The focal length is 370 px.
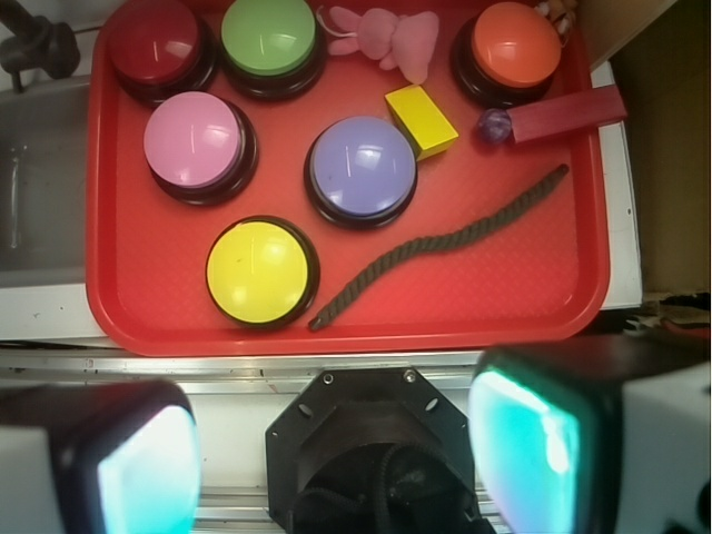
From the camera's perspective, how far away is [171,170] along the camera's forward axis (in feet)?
0.85

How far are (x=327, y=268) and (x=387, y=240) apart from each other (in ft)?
0.17

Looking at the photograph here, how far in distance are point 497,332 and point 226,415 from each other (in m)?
0.22

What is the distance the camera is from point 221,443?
28.0 cm

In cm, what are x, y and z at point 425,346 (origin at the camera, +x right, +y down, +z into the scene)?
(6.6, 5.6, 27.6)

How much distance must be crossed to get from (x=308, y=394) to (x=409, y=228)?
148mm

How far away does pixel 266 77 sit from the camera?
26.8cm

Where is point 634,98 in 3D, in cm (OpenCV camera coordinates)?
(25.7, -15.1, 29.1)

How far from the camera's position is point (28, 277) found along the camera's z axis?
28.9 centimetres

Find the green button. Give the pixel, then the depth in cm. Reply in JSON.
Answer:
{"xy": [266, 36], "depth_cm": 25.9}

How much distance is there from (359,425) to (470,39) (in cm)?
28.7

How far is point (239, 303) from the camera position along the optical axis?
0.26 metres

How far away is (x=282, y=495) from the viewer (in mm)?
265

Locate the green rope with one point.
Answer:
[441,248]

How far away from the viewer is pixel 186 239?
289 mm

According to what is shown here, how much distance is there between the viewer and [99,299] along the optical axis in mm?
277
